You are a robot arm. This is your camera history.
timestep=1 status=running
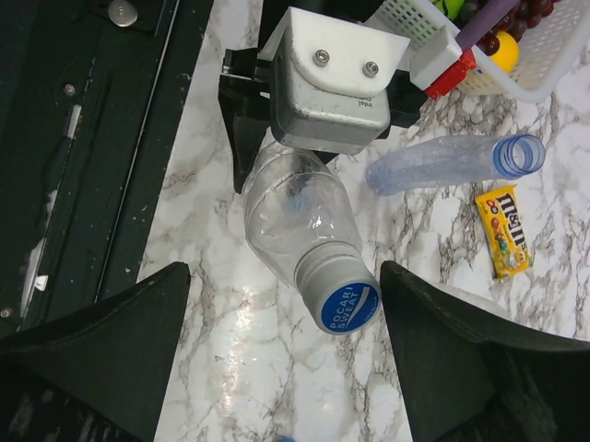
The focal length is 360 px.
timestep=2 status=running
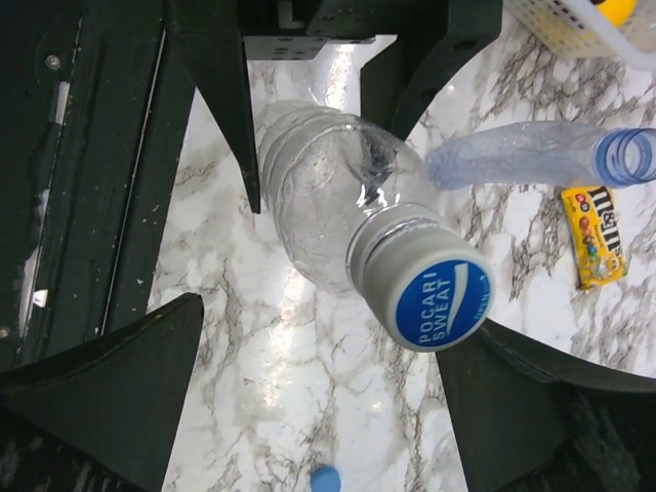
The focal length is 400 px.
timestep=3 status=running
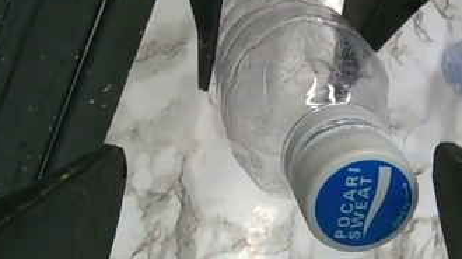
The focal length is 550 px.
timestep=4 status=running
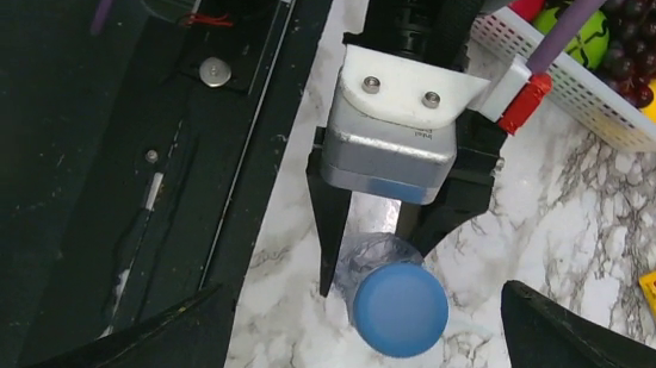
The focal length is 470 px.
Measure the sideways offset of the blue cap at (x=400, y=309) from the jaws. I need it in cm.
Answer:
right: 1.1 centimeters
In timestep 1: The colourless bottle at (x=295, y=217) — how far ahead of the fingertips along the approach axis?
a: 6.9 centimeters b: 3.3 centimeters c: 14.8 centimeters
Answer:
b
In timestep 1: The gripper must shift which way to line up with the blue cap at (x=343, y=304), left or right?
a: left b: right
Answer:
b
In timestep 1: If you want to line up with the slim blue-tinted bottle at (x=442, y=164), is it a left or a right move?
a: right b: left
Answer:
a
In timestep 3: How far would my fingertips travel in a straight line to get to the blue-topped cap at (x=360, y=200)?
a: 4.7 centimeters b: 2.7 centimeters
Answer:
b
